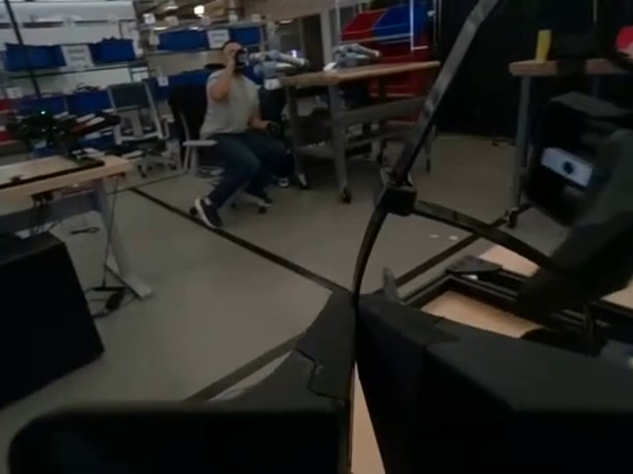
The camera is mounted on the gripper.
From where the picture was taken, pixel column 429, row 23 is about 14.5 ft away.
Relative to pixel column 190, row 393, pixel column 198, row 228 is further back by 5.3 ft.
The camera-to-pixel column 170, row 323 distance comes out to 6.9 ft.
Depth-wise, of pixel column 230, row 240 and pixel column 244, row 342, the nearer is pixel column 244, row 342.
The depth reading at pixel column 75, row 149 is 7.7 ft.
